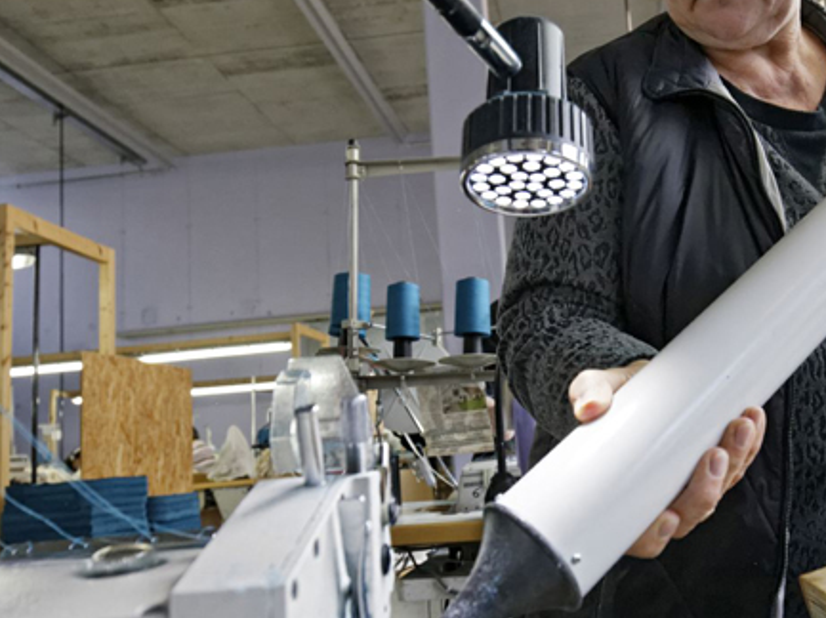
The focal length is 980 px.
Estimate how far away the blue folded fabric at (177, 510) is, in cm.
275.8
